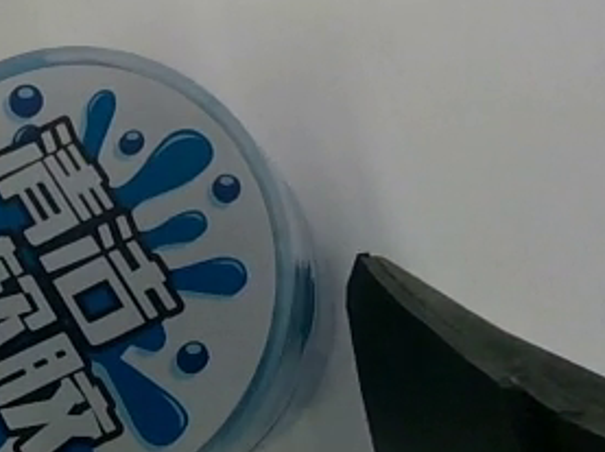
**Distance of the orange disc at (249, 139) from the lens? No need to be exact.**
Not in view.

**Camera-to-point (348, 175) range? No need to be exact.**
182 millimeters.

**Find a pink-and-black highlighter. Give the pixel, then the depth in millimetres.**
Pink-and-black highlighter not found.

